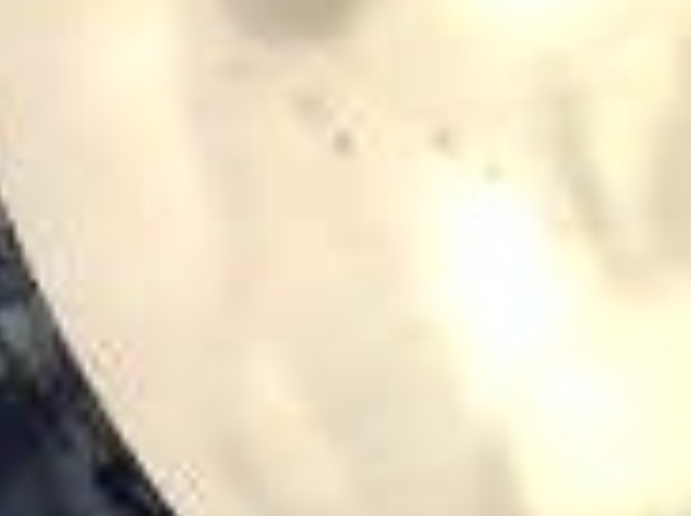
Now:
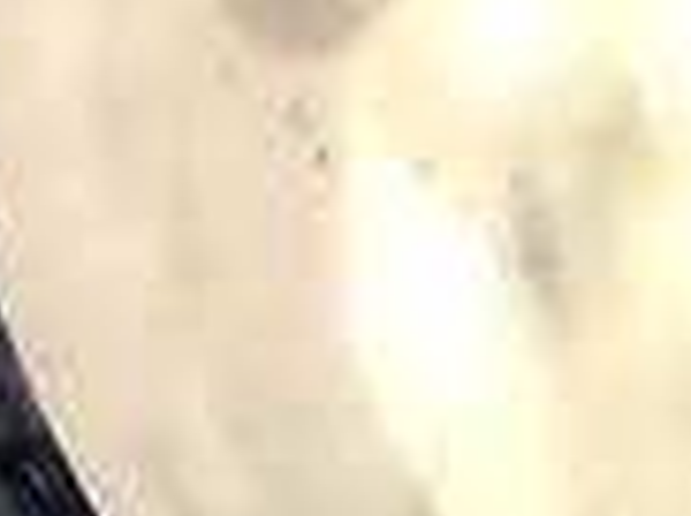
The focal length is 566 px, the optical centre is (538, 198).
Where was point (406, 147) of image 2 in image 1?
[423, 121]
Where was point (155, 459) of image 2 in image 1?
[230, 461]
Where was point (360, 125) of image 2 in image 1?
[375, 104]
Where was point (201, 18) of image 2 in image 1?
[209, 26]
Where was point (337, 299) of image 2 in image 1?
[380, 285]
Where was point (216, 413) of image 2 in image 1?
[280, 411]
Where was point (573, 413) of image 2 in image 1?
[632, 377]
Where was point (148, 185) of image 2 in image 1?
[185, 196]
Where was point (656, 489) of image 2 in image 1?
out of view
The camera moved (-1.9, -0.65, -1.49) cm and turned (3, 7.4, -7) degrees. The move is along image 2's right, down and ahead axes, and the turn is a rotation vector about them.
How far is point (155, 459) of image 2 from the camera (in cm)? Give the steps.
In image 1: (230, 461)
Lens distortion: too large to triangulate
Depth by eye ≈ 31.5 cm
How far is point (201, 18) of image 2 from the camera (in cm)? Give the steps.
In image 1: (209, 26)
Lens distortion: too large to triangulate
Depth by eye ≈ 27.1 cm
